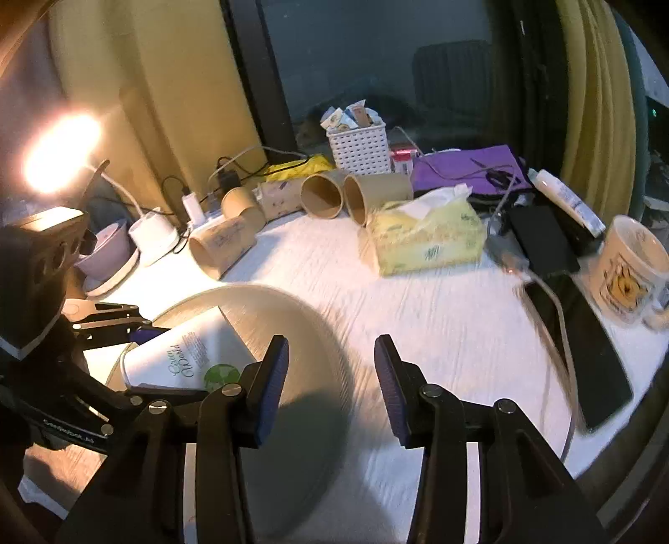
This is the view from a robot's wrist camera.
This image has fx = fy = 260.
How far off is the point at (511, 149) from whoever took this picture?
about 35.4 centimeters
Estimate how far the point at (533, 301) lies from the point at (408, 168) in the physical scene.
about 30.5 centimeters
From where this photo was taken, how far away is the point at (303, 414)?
about 17.8 centimeters
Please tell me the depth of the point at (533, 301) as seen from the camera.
about 18.6 centimeters
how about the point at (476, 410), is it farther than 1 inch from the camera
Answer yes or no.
yes
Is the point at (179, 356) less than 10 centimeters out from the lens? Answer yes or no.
no
